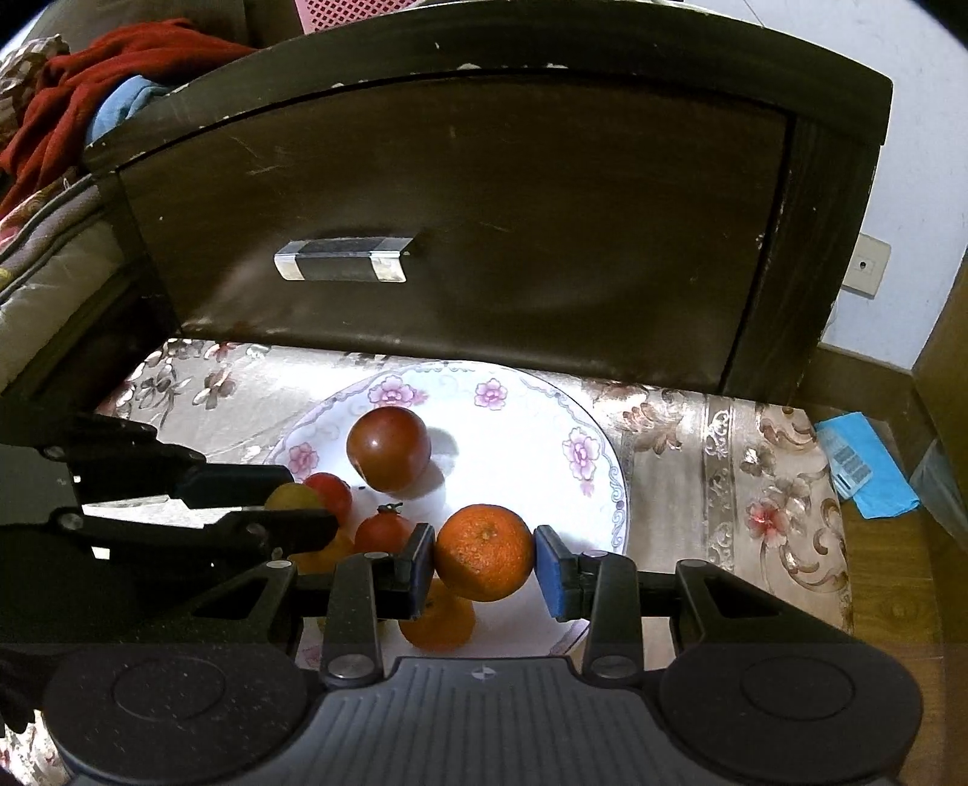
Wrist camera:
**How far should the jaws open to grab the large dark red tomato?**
4.0 cm

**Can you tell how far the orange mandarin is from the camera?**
12.5 cm

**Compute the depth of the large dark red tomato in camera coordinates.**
20.5 cm

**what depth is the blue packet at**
51.5 cm

